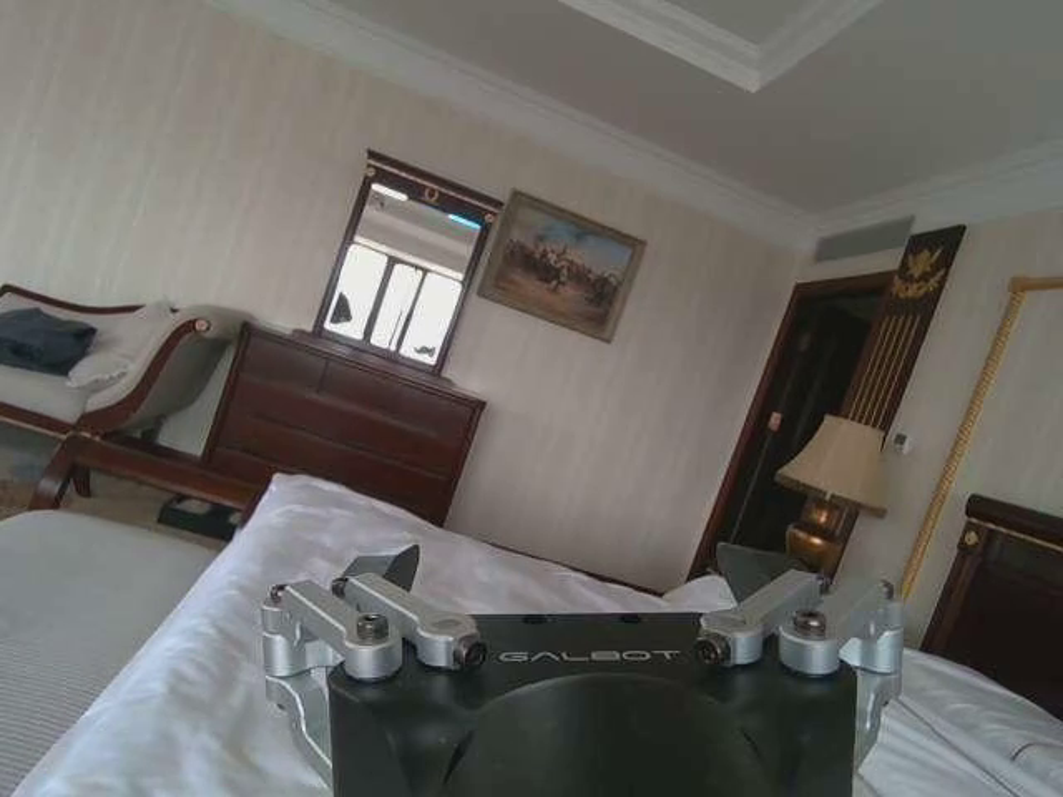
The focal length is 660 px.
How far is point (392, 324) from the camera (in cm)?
345.2
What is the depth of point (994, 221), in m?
2.580
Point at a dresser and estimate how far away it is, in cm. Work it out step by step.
Location: (319, 407)
Opposite edges: (224, 392), (462, 466)
Size in pixels = sqrt((462 - 224)^2 + (466 - 392)^2) = 249 px
Physical size ≈ 112.9 cm
Distance from the camera = focal length * physical size / size in pixels = 660 * 112.9 / 249 = 299.3 cm
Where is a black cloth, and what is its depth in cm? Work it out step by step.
Location: (39, 341)
Opposite edges: (36, 370), (50, 316)
Size in pixels = sqrt((50 - 36)^2 + (370 - 316)^2) = 56 px
Physical size ≈ 24.3 cm
Distance from the camera = focal length * physical size / size in pixels = 660 * 24.3 / 56 = 286.4 cm
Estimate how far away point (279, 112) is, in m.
3.278
